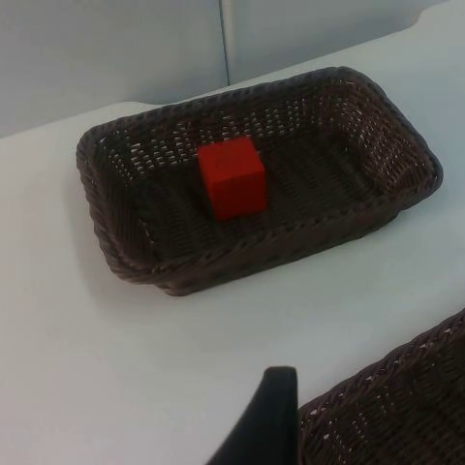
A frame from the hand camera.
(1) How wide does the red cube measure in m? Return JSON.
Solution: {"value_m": 0.051}
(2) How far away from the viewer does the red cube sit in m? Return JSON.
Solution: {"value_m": 0.516}
